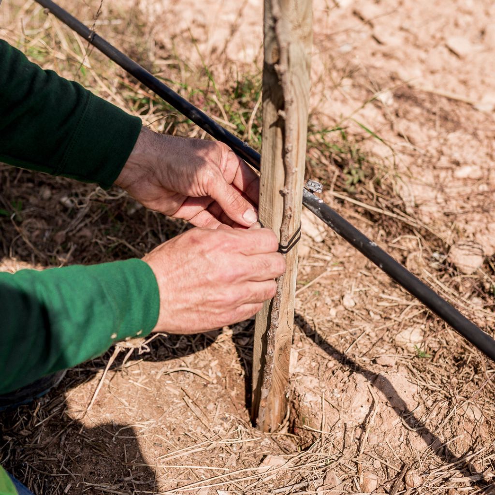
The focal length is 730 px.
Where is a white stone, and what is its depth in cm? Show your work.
Location: (466, 256)
Edge pixels: (449, 252), (483, 260)
Size in pixels = √((483 − 449)² + (260 − 252)²) = 35 px
Actual size ≈ 4.9 cm
Depth = focal length × actual size / size in pixels = 730 × 4.9 / 35 = 102.2 cm
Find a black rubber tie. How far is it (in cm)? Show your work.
Location: (290, 242)
Edge pixels: (281, 253), (300, 224)
Size in pixels = √((300 − 281)² + (253 − 224)²) = 35 px
Actual size ≈ 3.4 cm
Depth = focal length × actual size / size in pixels = 730 × 3.4 / 35 = 70.9 cm
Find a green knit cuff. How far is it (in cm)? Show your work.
Location: (100, 143)
Edge pixels: (80, 180), (118, 108)
Size in pixels = √((118 − 80)² + (180 − 108)²) = 81 px
Actual size ≈ 8.4 cm
Depth = focal length × actual size / size in pixels = 730 × 8.4 / 81 = 75.7 cm
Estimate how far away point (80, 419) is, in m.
0.860
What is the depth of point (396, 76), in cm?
127.5
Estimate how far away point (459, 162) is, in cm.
113.5
